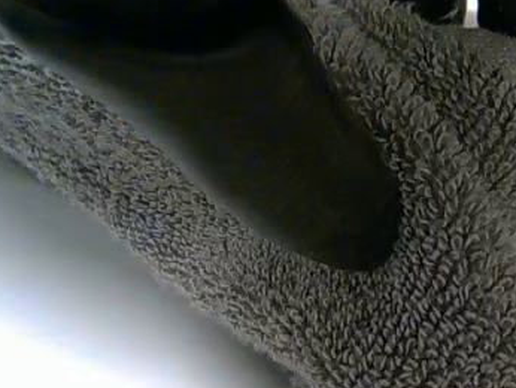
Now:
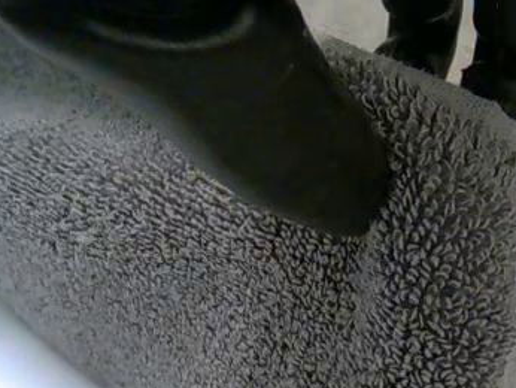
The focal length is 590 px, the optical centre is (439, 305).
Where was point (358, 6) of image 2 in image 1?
out of view
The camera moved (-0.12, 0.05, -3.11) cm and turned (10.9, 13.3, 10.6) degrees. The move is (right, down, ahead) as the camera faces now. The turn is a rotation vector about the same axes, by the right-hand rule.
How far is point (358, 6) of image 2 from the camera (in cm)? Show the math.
Same point in image 1: out of view, so can't triangulate
Depth ≈ 86.5 cm
